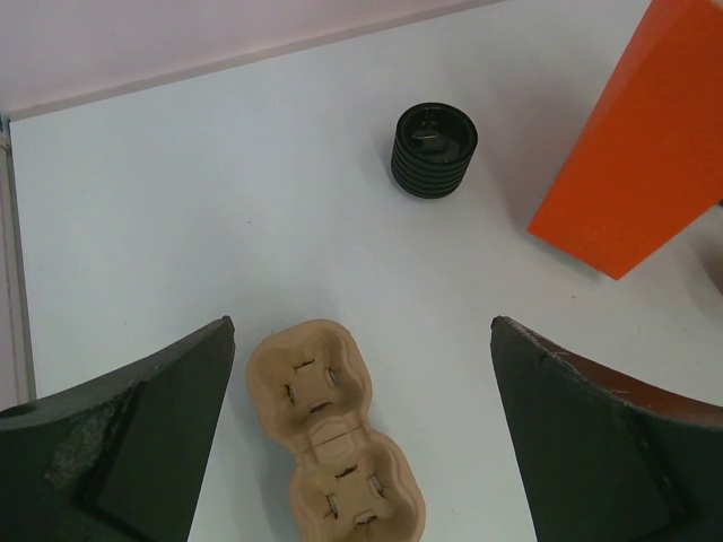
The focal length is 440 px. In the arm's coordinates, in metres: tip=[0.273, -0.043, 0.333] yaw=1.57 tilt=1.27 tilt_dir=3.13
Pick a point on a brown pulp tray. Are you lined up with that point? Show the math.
Brown pulp tray: pixel (355, 490)
Going straight down, the gripper lands at: (359, 406)
Error right in the picture ≈ -0.004 m
Error up in the picture ≈ -0.070 m
Picture right, in the arm's axes = (cos(yaw), sin(yaw)) = (cos(1.57), sin(1.57)) = (0.001, 1.000)
Picture up, in the arm's axes = (-sin(yaw), cos(yaw)) = (-1.000, 0.001)
Move = error right × picture right + error up × picture up = -0.004 × (0.001, 1.000) + (-0.070) × (-1.000, 0.001) = (0.070, -0.004) m
New position = tip + move = (0.273, -0.043) + (0.070, -0.004) = (0.343, -0.047) m
Length of the move = √(0.070² + (-0.004)²) = 0.070 m
Lined up (within 0.02 m)? 0.070 ≥ 0.02, so no
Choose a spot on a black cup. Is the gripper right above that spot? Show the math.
Black cup: pixel (435, 138)
Going straight down, the gripper lands at: (359, 406)
Error right in the picture ≈ 0.088 m
Error up in the picture ≈ 0.295 m
Picture right, in the arm's axes = (cos(yaw), sin(yaw)) = (cos(1.57), sin(1.57)) = (0.001, 1.000)
Picture up, in the arm's axes = (-sin(yaw), cos(yaw)) = (-1.000, 0.001)
Move = error right × picture right + error up × picture up = 0.088 × (0.001, 1.000) + 0.295 × (-1.000, 0.001) = (-0.295, 0.088) m
New position = tip + move = (0.273, -0.043) + (-0.295, 0.088) = (-0.022, 0.045) m
Length of the move = √((-0.295)² + 0.088²) = 0.308 m
Lined up (within 0.02 m)? 0.308 ≥ 0.02, so no
